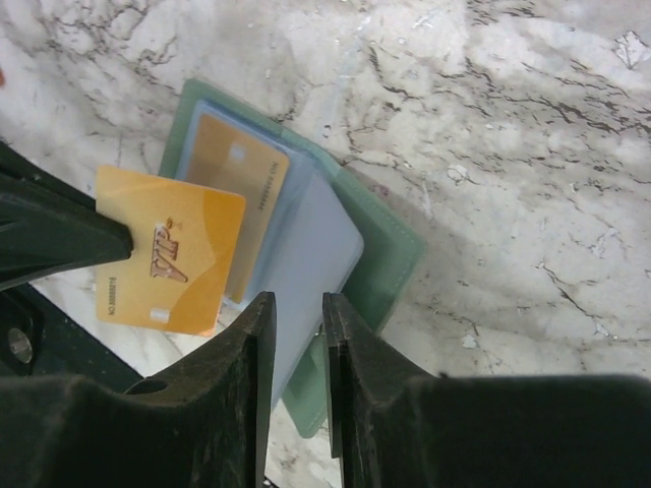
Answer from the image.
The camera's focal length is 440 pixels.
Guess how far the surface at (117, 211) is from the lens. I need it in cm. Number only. 16.6
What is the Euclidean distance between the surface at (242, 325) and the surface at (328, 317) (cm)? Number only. 2.3
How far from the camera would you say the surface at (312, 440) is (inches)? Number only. 9.7
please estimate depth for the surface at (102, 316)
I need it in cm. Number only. 20.0
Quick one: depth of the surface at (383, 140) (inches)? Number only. 7.5
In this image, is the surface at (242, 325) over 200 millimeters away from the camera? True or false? False
